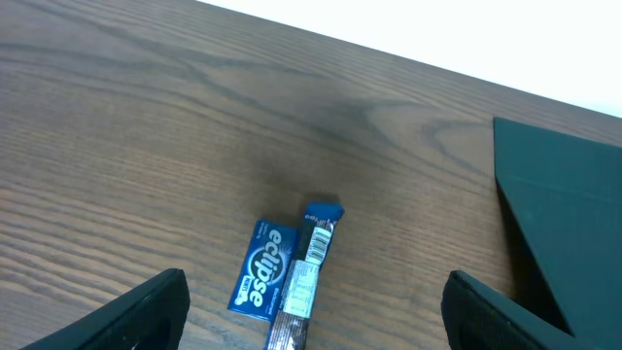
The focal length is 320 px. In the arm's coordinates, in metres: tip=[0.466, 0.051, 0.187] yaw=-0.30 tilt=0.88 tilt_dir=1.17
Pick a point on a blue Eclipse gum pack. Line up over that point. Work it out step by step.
Blue Eclipse gum pack: at (256, 296)
Spot straight below the gripper: (283, 303)
Gap right in the image ~ -0.023 m
Gap up in the image ~ 0.006 m
Image right, in the arm's axes = (cos(yaw), sin(yaw)) = (cos(-0.30), sin(-0.30)) = (0.955, -0.296)
Image up, in the arm's axes = (-sin(yaw), cos(yaw)) = (0.296, 0.955)
Move = gap right * image right + gap up * image up = -0.023 * (0.955, -0.296) + 0.006 * (0.296, 0.955) = (-0.020, 0.013) m
Goal = tip + move = (0.466, 0.051) + (-0.020, 0.013) = (0.446, 0.064) m
Length of the move = sqrt((-0.020)**2 + 0.013**2) = 0.024 m
Lined up before the move (within 0.02 m)? 0.024 >= 0.02, so no
